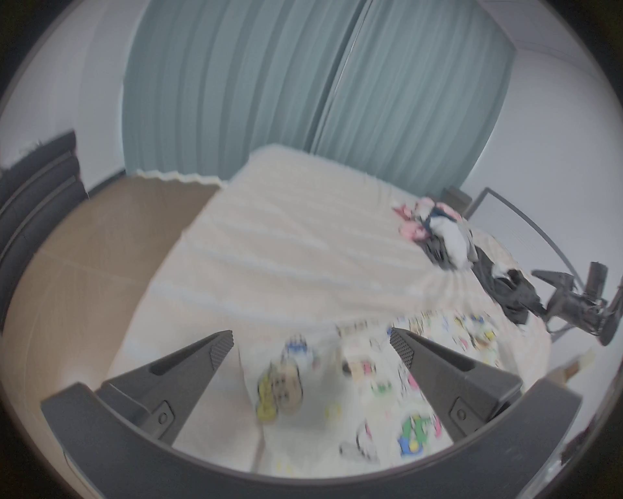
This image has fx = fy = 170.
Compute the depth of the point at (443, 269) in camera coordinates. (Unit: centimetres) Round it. 39 centimetres
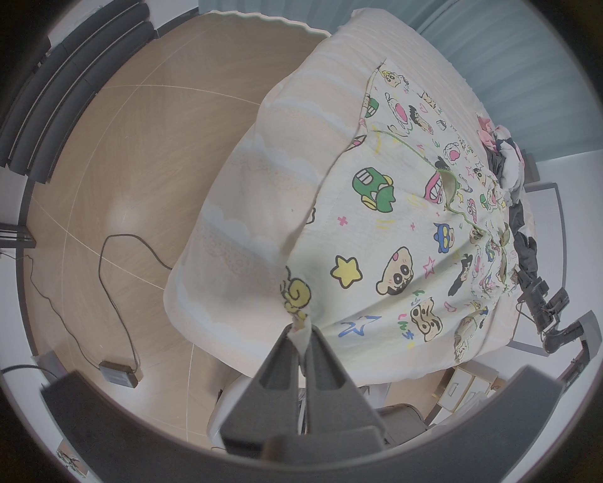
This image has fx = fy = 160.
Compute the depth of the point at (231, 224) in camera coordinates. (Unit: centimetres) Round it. 12 centimetres
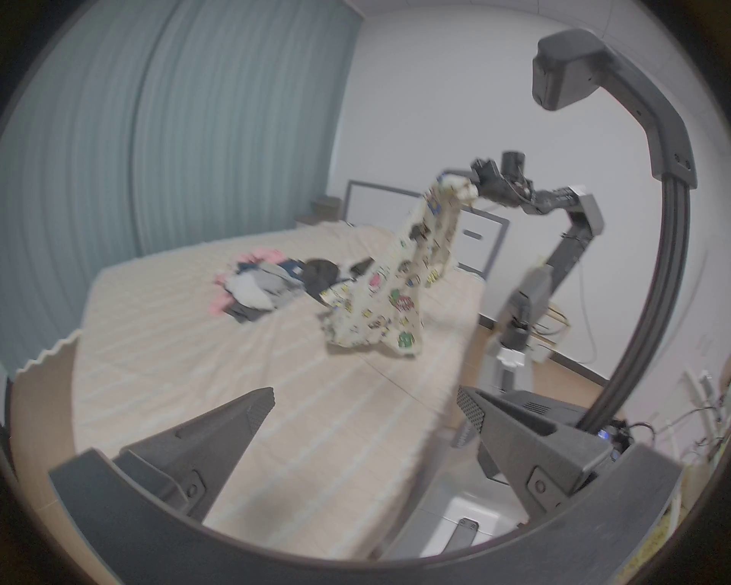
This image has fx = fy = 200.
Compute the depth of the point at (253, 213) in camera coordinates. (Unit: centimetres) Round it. 144 centimetres
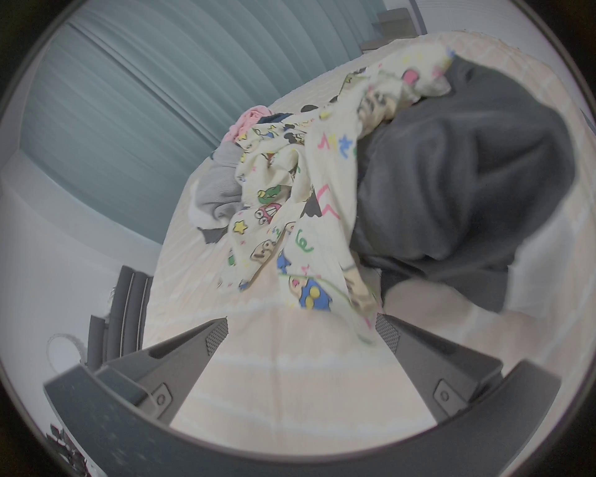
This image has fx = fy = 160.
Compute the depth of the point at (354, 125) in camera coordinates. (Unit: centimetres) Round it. 8 centimetres
